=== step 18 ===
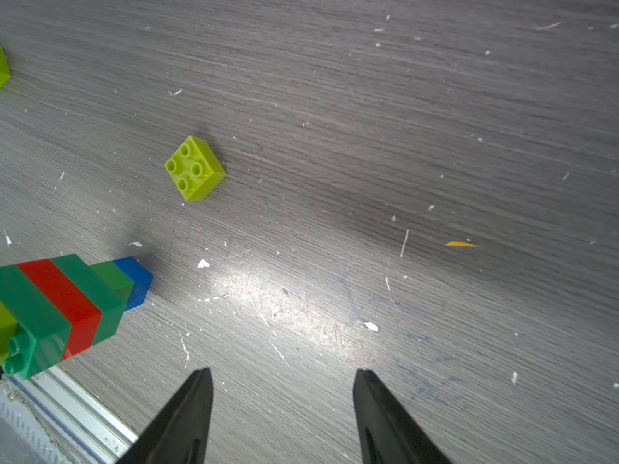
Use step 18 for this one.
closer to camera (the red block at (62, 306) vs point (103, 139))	the red block at (62, 306)
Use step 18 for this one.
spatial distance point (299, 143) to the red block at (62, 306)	18.7 cm
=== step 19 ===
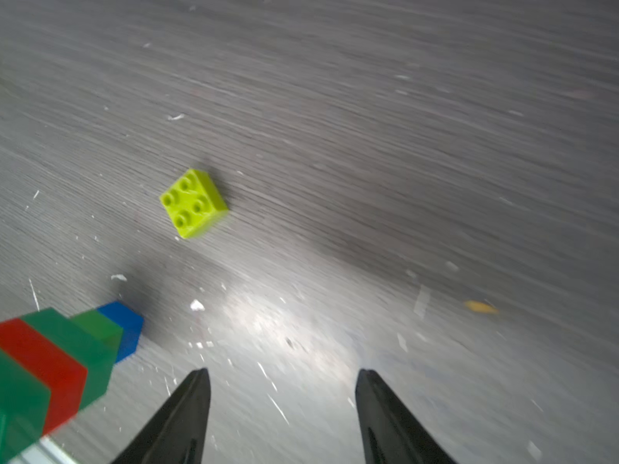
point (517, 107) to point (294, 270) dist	14.8 cm
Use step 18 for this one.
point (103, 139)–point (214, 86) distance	13.0 cm
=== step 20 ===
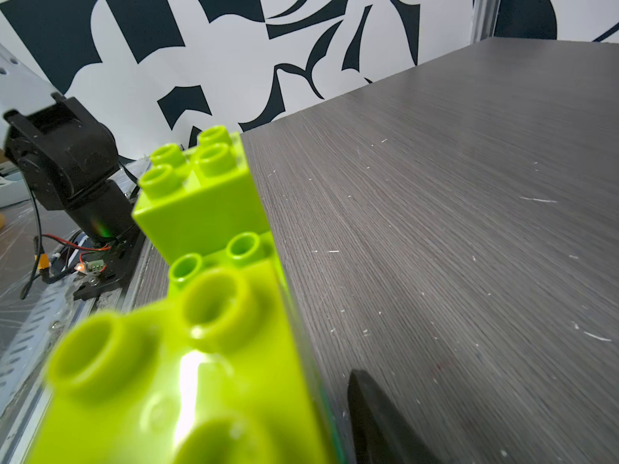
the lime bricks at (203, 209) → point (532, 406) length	17.6 cm
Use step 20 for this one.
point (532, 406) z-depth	13.6 cm
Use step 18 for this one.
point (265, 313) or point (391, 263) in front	point (391, 263)
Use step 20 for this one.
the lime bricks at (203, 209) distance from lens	6.6 cm
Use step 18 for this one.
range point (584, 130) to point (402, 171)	8.5 cm
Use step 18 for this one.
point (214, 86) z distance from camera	19.6 cm
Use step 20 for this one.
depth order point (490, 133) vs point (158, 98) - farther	point (158, 98)
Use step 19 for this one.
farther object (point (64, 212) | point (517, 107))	point (64, 212)
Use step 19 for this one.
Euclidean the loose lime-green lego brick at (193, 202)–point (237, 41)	10.7 cm
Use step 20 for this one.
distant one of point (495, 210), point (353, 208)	point (353, 208)
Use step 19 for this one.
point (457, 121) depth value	15.1 cm
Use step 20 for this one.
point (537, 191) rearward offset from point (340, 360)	7.2 cm
